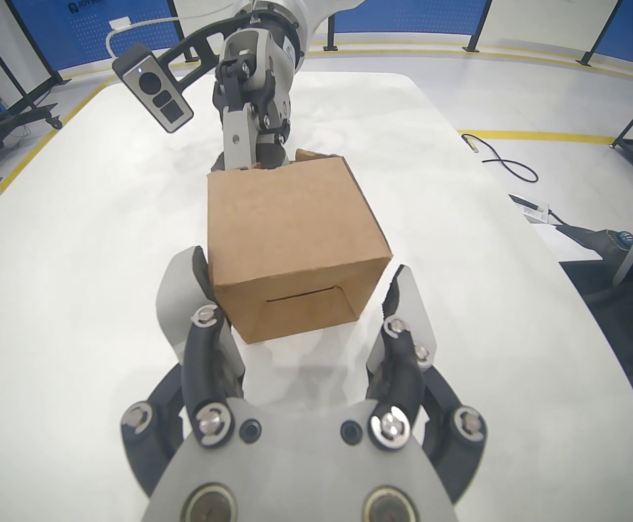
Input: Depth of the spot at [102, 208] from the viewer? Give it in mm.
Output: 238 mm.
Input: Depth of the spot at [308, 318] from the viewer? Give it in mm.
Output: 143 mm.
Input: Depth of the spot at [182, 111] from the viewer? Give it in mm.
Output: 221 mm.
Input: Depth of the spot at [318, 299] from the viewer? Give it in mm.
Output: 122 mm.
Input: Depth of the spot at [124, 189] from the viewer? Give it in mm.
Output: 254 mm.
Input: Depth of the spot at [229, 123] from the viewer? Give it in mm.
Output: 162 mm.
